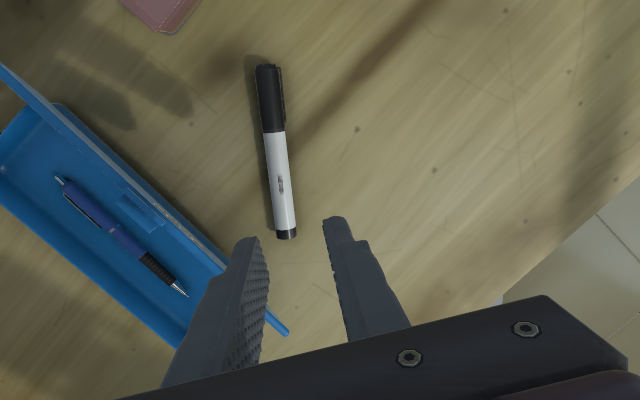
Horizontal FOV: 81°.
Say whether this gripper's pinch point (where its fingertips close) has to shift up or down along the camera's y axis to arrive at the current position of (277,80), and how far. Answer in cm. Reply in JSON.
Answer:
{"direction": "up", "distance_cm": 11.2}

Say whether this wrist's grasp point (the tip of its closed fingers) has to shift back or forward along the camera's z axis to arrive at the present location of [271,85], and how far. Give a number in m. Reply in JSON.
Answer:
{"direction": "forward", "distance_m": 0.089}

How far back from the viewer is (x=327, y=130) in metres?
0.299

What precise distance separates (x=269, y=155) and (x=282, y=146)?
0.012 metres

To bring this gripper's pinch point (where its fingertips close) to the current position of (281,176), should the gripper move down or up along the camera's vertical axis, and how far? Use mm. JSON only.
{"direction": "up", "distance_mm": 42}

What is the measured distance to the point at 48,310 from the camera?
0.333 m

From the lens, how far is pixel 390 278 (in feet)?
1.093

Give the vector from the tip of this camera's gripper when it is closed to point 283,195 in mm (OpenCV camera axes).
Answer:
(-17, -28, 111)

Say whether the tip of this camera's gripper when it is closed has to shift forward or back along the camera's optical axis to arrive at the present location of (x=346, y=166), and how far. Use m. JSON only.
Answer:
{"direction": "forward", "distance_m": 0.123}

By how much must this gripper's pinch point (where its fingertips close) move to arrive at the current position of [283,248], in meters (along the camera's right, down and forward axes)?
(-0.020, 0.018, 0.140)

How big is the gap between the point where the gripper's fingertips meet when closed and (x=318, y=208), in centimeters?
13.3

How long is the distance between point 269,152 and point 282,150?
0.010 meters

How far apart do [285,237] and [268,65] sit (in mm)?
132

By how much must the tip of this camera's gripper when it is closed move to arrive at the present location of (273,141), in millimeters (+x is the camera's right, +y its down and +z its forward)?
(-23, -68, 99)

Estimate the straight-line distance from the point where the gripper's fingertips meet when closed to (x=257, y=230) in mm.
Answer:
141

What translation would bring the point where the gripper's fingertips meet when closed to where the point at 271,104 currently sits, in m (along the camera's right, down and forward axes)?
(-0.024, -0.095, 0.092)

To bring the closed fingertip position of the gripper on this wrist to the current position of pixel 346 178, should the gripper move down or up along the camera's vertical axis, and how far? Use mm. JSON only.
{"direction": "up", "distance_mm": 42}

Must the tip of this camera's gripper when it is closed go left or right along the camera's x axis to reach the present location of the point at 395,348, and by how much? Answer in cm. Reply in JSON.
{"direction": "right", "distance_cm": 2.6}

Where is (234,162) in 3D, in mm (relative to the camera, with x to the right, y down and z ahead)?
(-69, -30, 304)

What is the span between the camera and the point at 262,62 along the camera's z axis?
0.285 meters
